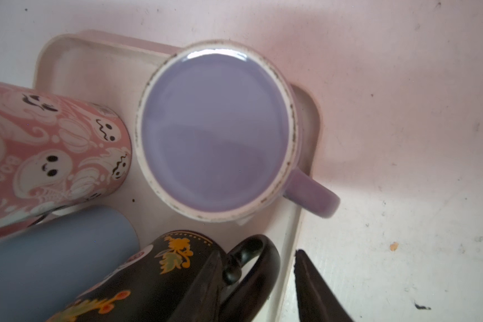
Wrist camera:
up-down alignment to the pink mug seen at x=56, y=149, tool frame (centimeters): 3.6 up
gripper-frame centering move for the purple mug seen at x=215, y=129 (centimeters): 1.6 left, then 5.9 up
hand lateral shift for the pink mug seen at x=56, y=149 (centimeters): 12.6 left
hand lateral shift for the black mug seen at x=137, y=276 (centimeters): 6.8 left
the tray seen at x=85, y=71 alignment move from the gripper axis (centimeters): 16.3 left, then 7.3 up
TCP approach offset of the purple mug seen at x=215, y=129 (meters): 0.018
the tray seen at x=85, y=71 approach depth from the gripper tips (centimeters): 13.7
